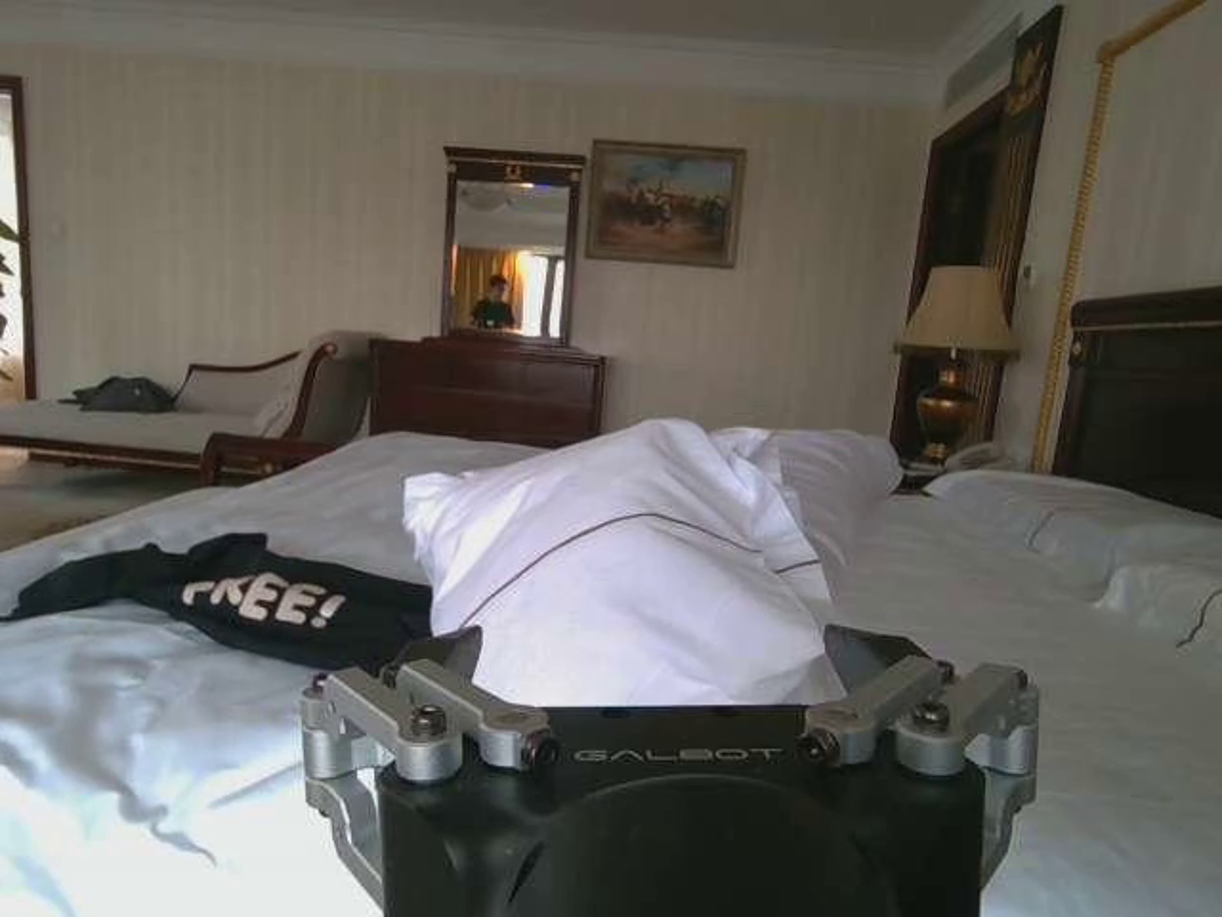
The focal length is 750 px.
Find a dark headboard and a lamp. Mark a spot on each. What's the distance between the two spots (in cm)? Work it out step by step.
Dark headboard: at (472, 386), depth ≈ 362.3 cm
Lamp: at (961, 316), depth ≈ 258.1 cm
Offset across the image ≈ 188.4 cm
Depth offset = 362.3 - 258.1 = 104.2 cm
Total distance = sqrt(offset across the image^2 + depth offset^2) = sqrt(188.4^2 + 104.2^2) = 215.3 cm
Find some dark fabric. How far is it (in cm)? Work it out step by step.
Location: (128, 396)
Opposite edges: (73, 394), (168, 394)
Span in the image = 168 - 73 = 95 px
Physical span ≈ 47.5 cm
Distance = focal length * physical span / span in the image = 750 * 47.5 / 95 = 375.0 cm
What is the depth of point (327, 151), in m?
3.913
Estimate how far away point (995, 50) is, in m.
3.094
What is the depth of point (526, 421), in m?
3.635
